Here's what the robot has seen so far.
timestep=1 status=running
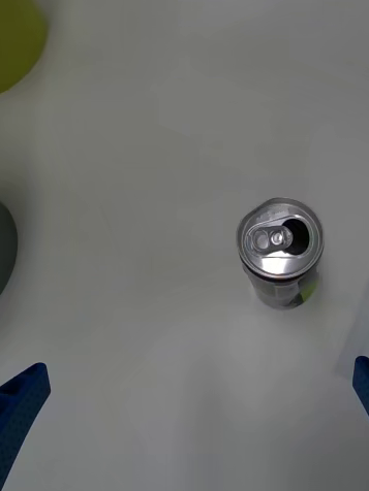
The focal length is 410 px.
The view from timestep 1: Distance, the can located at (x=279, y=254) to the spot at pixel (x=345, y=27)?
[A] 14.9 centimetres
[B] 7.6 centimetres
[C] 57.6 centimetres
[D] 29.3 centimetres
D
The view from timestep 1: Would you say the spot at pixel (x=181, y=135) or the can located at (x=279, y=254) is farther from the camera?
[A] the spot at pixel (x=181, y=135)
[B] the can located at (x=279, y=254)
A
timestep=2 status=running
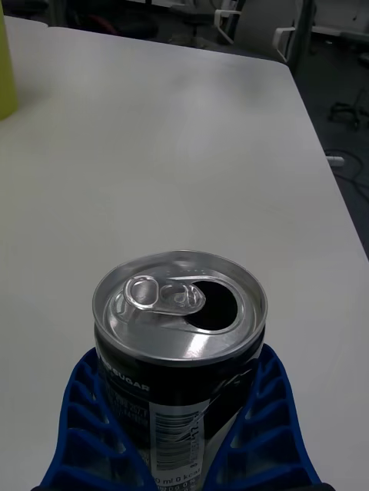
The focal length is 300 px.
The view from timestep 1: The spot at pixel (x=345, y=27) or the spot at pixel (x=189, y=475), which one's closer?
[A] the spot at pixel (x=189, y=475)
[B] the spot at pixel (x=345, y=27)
A
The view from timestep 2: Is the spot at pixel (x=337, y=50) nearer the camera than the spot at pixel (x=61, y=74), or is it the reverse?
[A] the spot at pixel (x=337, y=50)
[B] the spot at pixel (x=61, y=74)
B
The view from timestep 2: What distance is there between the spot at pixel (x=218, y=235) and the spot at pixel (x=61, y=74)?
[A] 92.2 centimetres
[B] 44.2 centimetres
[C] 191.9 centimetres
B
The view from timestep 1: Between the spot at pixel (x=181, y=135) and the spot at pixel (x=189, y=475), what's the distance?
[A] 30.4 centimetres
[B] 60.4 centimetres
A
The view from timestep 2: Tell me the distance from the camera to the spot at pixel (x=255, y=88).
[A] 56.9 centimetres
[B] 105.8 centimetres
A
